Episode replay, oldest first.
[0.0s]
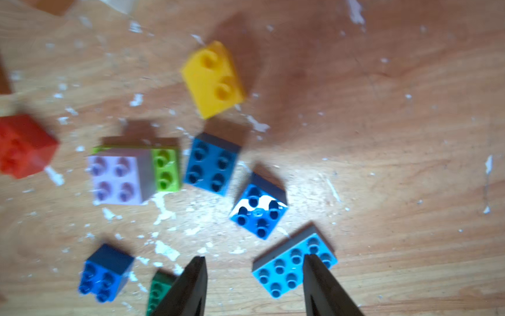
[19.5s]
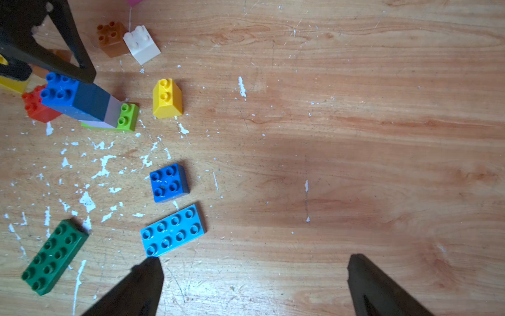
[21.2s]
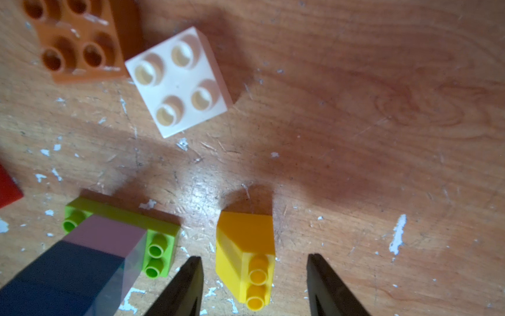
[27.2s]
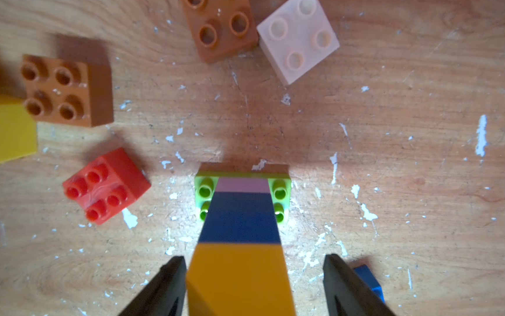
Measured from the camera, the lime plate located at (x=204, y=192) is 13.0 cm away.
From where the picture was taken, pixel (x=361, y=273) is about 15.6 cm away.
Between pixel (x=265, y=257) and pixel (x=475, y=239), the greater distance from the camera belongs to pixel (x=475, y=239).
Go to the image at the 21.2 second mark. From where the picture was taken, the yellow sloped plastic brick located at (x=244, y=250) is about 9.5 cm away.
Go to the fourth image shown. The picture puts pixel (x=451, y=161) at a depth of 13.9 cm.
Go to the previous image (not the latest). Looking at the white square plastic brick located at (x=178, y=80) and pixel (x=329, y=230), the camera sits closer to the white square plastic brick located at (x=178, y=80).
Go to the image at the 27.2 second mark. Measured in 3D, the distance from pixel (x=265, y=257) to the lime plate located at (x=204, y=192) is 6.9 cm.
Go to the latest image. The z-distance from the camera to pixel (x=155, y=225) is 14.9 cm.
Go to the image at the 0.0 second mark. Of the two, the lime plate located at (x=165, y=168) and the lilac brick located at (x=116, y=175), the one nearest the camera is the lilac brick.
